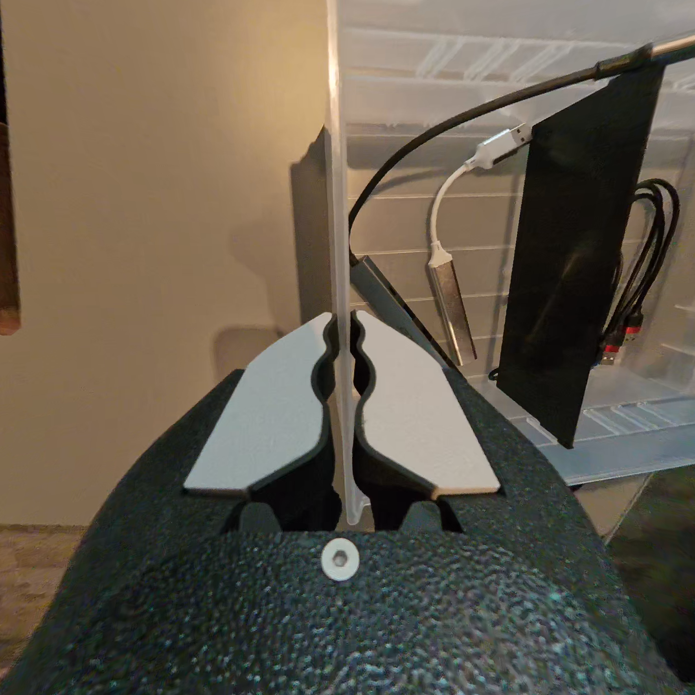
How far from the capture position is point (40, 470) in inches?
8.86

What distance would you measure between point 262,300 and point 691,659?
14.288ft

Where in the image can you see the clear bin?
(337, 172)

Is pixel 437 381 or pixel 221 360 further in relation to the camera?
pixel 221 360

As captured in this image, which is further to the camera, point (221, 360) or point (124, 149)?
point (221, 360)

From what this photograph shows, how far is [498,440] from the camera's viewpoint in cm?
7.3

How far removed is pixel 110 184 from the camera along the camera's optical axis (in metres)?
0.175

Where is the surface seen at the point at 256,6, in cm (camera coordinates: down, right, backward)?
(-17.5, -4.6, -16.1)

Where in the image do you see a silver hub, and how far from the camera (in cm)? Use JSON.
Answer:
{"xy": [452, 295], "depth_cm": 21.8}

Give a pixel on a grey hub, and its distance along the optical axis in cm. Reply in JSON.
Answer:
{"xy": [379, 291], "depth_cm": 20.8}

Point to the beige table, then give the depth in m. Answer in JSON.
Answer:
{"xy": [150, 152], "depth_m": 0.174}

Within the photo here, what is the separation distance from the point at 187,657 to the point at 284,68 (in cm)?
23.3

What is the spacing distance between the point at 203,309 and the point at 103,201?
0.256 feet

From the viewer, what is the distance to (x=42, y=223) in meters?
0.176

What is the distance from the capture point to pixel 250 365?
0.095 meters

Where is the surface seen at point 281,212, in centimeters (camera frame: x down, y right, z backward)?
(-8.4, -4.1, -19.6)

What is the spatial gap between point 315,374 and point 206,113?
17.1 centimetres

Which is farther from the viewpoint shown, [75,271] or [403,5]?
[75,271]

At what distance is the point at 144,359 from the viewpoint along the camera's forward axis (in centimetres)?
21.2

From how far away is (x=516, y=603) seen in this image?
0.147 ft

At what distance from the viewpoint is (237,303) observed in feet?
0.689

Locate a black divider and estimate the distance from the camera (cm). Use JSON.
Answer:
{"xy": [571, 262], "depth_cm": 17.5}
